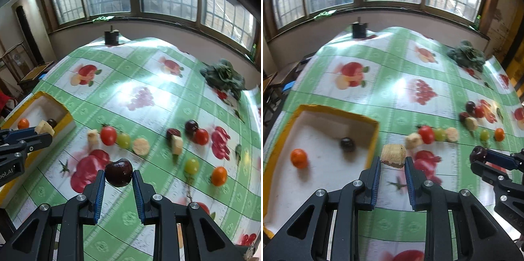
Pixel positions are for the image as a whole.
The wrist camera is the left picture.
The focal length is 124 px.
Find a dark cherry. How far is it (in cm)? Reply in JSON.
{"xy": [118, 175], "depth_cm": 11.5}
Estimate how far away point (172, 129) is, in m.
0.212
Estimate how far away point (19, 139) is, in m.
0.108
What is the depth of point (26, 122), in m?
0.255
